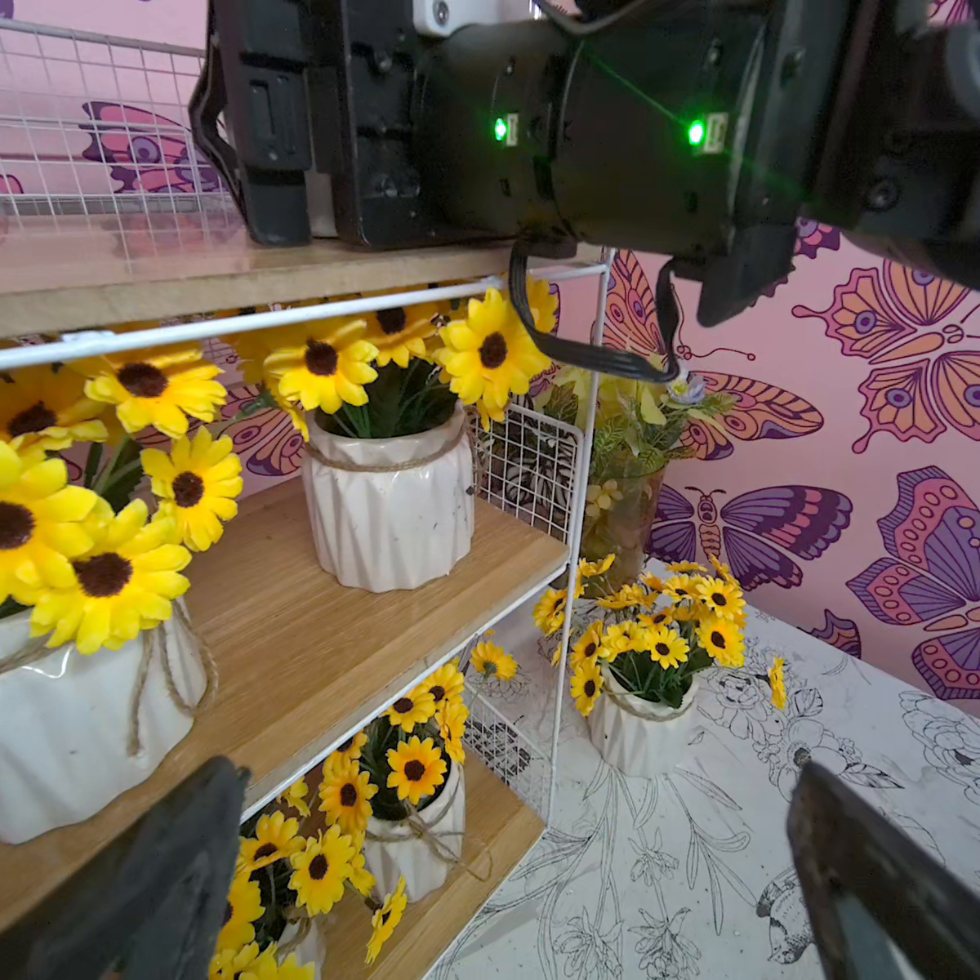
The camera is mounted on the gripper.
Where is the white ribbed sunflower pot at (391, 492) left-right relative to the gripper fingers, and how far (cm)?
left: 5.9
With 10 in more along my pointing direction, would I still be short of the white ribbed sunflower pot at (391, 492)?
No.
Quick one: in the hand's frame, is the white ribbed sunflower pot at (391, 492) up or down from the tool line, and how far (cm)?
down: 3.4
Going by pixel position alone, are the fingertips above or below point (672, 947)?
Above.
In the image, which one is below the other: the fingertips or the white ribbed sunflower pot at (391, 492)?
The fingertips.
